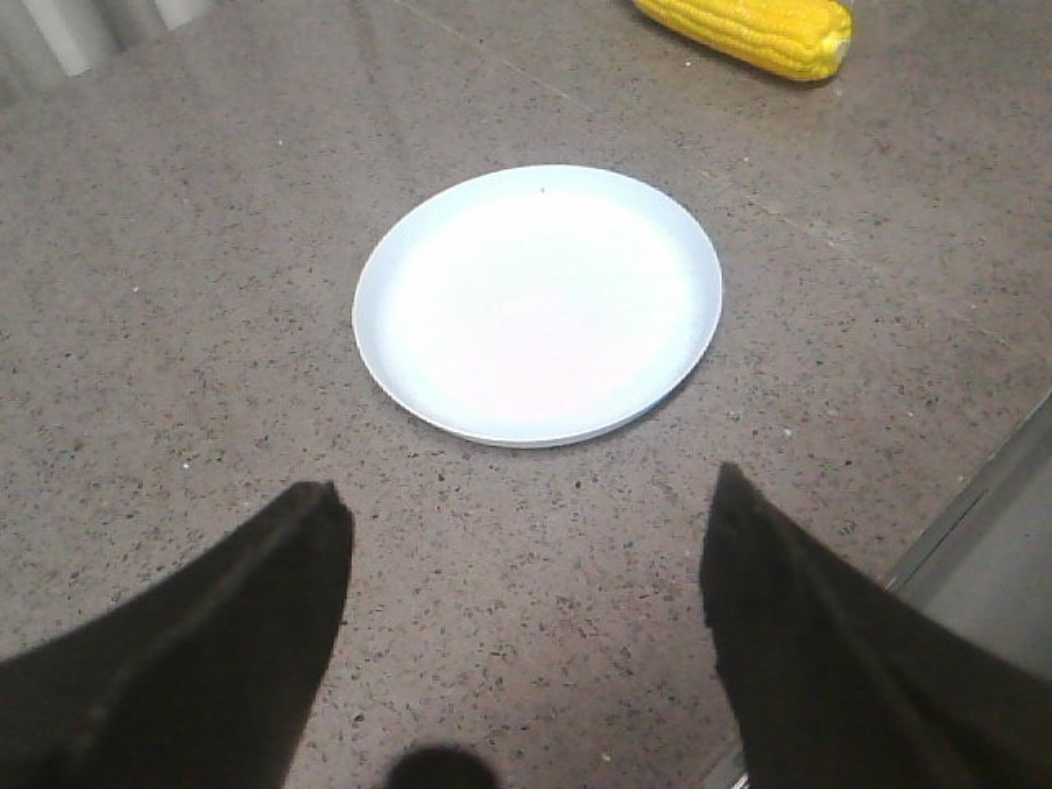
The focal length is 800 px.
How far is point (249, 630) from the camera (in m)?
0.087
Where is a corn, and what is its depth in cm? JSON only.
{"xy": [794, 40], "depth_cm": 48.3}
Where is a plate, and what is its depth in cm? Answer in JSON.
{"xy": [538, 303], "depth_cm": 41.7}
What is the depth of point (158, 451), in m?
0.389
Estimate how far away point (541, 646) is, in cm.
31.3
